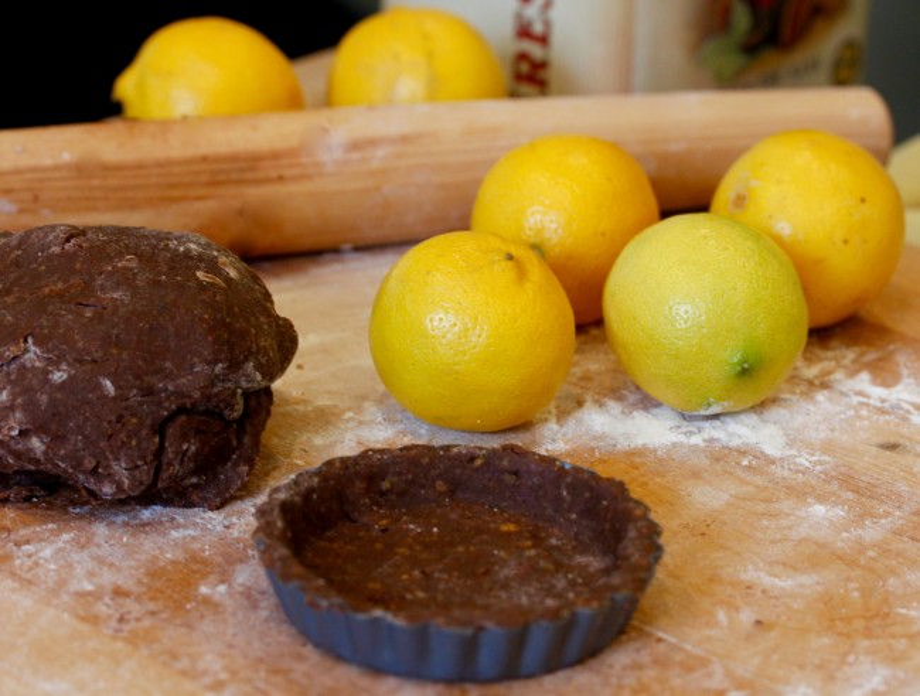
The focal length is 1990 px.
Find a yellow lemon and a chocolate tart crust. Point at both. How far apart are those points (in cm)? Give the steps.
Yellow lemon: pixel (472, 331), depth ≈ 60.2 cm
Chocolate tart crust: pixel (457, 549), depth ≈ 53.5 cm
Difference in the image plane ≈ 5.9 cm
Depth difference = 60.2 - 53.5 = 6.7 cm
Straight-line distance = √(difference in the image plane² + depth difference²) = √(5.9² + 6.7²) = 8.9 cm
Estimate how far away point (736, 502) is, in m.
0.588
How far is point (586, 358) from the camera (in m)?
0.695
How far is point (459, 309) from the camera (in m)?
0.603
